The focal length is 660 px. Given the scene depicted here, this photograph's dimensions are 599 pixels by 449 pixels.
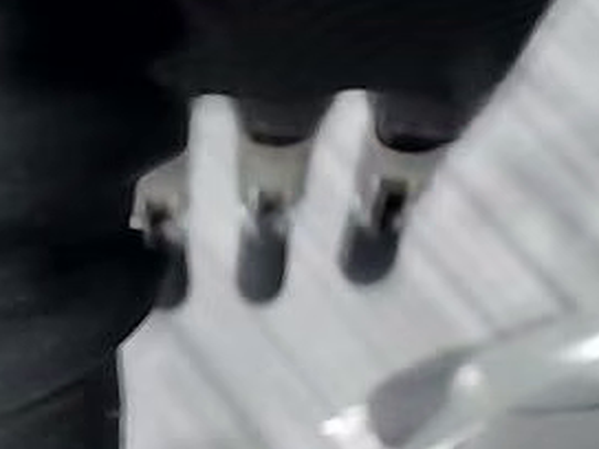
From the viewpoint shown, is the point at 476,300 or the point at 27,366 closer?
the point at 27,366

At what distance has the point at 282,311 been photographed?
56.2 cm

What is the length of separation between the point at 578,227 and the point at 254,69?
0.513m

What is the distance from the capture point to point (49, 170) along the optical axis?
57 millimetres

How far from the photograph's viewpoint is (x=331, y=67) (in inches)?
3.56

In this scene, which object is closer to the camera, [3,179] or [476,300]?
[3,179]

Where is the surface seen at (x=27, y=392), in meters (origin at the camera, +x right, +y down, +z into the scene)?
(-0.026, 0.016, 0.060)

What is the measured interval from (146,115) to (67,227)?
0.014 metres

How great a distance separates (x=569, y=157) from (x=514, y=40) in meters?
0.492

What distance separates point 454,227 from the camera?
55.9 centimetres

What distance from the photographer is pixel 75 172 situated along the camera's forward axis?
0.060 m

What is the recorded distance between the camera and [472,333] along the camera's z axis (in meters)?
0.547

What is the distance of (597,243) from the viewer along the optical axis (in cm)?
55.0

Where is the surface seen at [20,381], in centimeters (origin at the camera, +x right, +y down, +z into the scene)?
(-2.6, 1.5, 5.9)

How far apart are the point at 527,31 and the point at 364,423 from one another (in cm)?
48.5

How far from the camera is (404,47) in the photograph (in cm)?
9.1

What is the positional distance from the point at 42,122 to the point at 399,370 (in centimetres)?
51.8

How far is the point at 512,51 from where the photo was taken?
103 mm

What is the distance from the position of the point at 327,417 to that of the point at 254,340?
0.089 metres

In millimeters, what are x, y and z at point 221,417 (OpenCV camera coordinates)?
(-65, 166, 559)
